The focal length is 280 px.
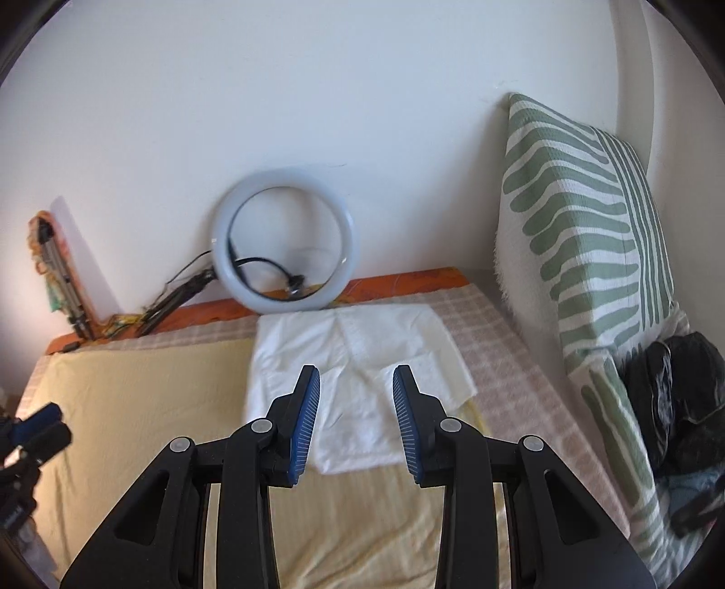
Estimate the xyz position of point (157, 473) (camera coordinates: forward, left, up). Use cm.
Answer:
(4.8, 5.2, -4.7)

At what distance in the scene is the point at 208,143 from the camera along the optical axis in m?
0.350

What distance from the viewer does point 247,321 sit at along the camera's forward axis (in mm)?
455

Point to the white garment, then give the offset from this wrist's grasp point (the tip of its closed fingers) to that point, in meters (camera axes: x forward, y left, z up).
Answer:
[358,363], offset (0.205, -0.002, -0.045)

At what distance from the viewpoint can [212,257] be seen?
419 mm

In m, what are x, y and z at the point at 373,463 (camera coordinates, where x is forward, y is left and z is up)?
(0.249, -0.018, -0.171)

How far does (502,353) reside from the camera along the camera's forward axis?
370 millimetres

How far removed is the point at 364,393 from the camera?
30.3cm

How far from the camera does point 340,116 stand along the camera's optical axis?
37.7 cm

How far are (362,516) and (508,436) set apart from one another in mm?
188

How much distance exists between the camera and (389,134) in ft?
1.346

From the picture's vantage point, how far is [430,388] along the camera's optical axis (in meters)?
0.297

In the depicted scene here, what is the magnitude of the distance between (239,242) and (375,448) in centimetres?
38.3

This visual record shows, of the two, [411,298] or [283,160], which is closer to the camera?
[283,160]

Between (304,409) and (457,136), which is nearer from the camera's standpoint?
(304,409)

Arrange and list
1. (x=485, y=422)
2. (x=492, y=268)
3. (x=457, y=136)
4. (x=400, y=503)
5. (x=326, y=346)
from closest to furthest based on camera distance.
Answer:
(x=400, y=503)
(x=485, y=422)
(x=326, y=346)
(x=457, y=136)
(x=492, y=268)

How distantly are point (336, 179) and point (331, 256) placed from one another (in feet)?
0.470

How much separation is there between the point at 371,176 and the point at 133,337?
0.556m
